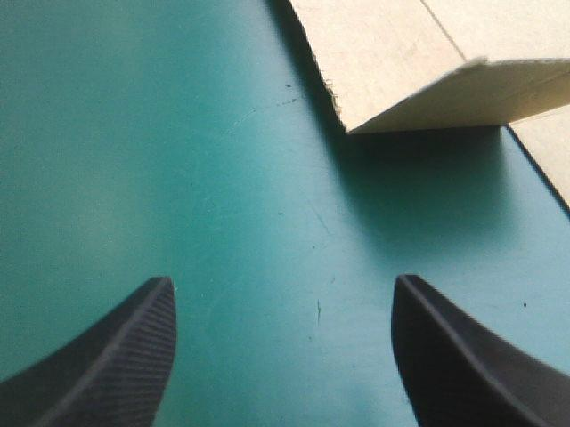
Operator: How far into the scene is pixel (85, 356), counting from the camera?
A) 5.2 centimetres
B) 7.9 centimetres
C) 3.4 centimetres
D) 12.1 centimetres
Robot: B
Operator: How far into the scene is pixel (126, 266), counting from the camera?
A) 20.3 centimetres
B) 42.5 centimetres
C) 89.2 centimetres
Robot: A
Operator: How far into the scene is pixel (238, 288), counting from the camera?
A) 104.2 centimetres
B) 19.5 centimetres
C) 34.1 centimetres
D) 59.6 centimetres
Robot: B
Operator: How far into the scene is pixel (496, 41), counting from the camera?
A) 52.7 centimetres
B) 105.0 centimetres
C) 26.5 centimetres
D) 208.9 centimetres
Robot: C
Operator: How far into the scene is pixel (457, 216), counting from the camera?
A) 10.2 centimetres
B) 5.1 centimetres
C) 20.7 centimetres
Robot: C
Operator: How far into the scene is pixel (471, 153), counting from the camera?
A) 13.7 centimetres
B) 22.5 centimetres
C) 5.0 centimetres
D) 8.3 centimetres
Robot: B
